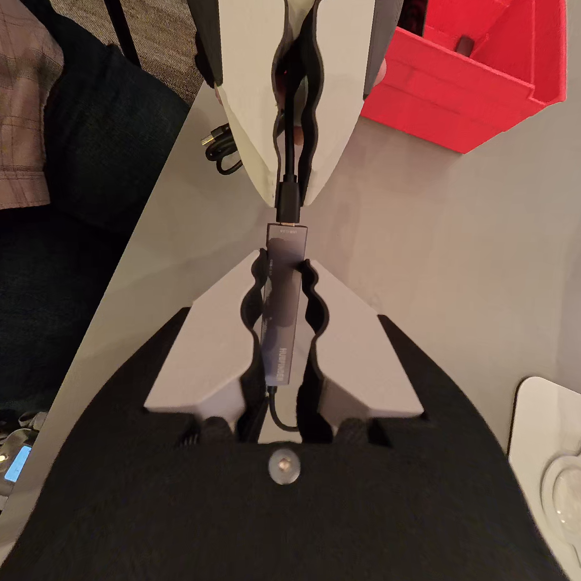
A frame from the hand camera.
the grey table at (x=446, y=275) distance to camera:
32.2 cm
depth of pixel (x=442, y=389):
7.0 cm
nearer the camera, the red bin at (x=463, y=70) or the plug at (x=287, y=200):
the plug
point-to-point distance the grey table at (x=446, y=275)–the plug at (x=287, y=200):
26.5 cm
